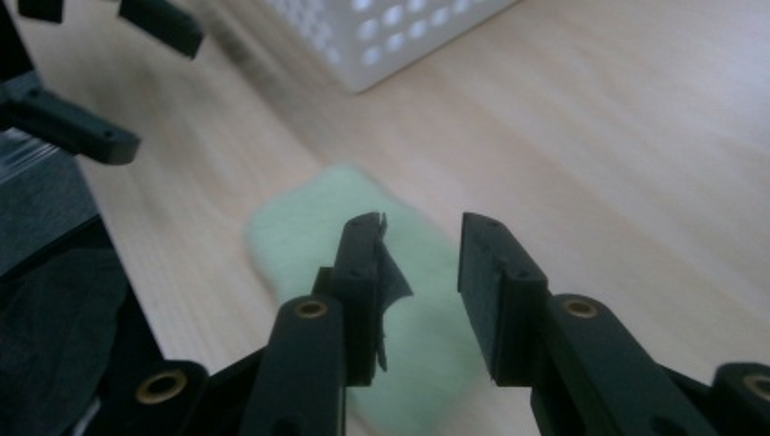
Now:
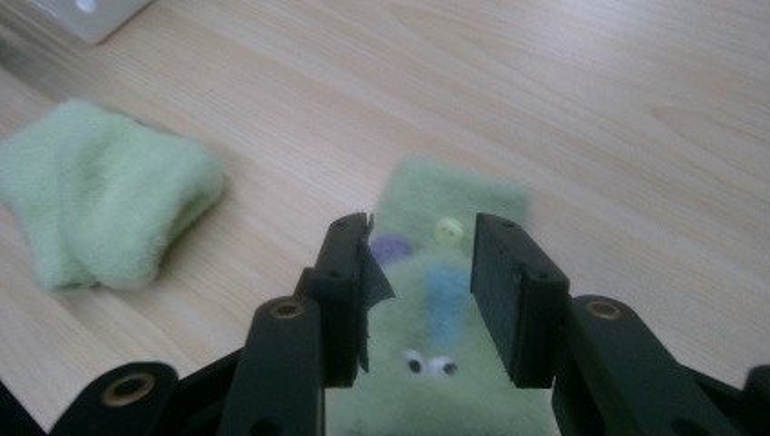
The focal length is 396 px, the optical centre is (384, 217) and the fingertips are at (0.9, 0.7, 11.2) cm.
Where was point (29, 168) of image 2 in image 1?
[298, 240]
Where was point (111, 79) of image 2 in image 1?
[367, 135]
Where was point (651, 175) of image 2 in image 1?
out of view
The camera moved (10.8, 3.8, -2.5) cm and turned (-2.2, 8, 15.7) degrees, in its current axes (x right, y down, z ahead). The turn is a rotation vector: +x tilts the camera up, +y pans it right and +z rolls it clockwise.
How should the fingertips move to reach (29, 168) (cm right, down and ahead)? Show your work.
Match in image 1: (298, 240)
Lens distortion: small
Without the rotation = (298, 240) rotated by (2.2, -8, -15.7) degrees = (247, 257)
Shift in x = 247 - 29 = 218 px
Pixels from centre = 247 - 384 = -137 px
Depth = (focal length * move right - pixels from centre * move ahead) / shift = (396 * 10.8 - (-137) * (-2.5)) / 218 = (4276.8 - 342.5) / 218 = 3934.3 / 218 = 18.0 cm
Right of the camera ≈ -16.3 cm
Down from the camera ≈ -2.3 cm
Offset = (right, down, depth) - fingertips = (-16.3, -2.3, 18.0) - (0.9, 0.7, 11.2) = (-17.2, -3.0, 6.8) cm
Would closing now pinch that exact spot? no
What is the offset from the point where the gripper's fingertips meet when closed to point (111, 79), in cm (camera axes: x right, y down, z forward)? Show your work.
Match in image 1: (367, 135)
Lens distortion: small
Without the rotation = (367, 135) rotated by (2.2, -8, -15.7) degrees = (287, 133)
Shift in x = 287 - 111 = 176 px
Pixels from centre = 287 - 384 = -97 px
Depth = (focal length * move right - pixels from centre * move ahead) / shift = (396 * 10.8 - (-97) * (-2.5)) / 176 = (4276.8 - 242.5) / 176 = 4034.3 / 176 = 22.9 cm
Right of the camera ≈ -15.9 cm
Down from the camera ≈ -8.2 cm
Offset = (right, down, depth) - fingertips = (-15.9, -8.2, 22.9) - (0.9, 0.7, 11.2) = (-16.8, -8.9, 11.7) cm
Would closing now pinch that exact spot? no
